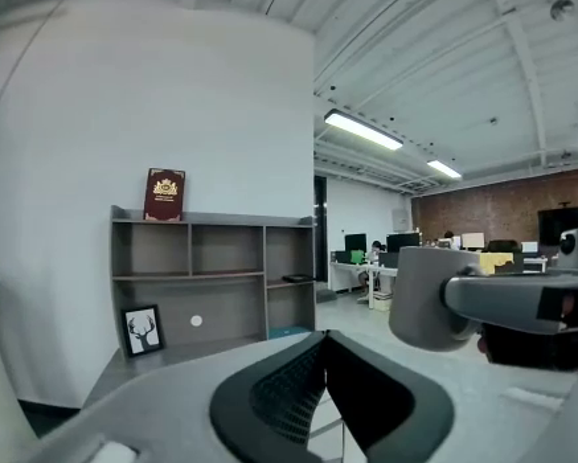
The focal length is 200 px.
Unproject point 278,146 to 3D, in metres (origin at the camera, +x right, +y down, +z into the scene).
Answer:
(-0.070, -0.480, 1.092)

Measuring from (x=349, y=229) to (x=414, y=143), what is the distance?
83.95 inches

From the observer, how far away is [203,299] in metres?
0.885

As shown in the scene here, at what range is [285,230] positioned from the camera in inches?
42.33

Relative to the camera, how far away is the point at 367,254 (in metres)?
3.512

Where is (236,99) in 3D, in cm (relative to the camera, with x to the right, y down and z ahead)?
(-31.6, -72.1, 100.6)

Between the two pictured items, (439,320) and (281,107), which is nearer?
(439,320)

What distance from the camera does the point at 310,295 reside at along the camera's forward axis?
3.303 ft

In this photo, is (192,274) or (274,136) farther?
(274,136)

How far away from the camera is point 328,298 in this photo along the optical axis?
3.415m

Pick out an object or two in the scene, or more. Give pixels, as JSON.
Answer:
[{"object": "shelf", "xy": [209, 282]}, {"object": "cup", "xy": [437, 294]}]

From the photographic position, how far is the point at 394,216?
4.380 m

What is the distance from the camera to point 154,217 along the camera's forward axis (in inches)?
30.79

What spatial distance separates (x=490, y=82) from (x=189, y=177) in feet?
9.701

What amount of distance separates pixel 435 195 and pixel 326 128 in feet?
12.353

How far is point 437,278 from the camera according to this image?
0.399 feet

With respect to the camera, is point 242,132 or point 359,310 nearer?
point 242,132

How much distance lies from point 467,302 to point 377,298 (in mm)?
3316
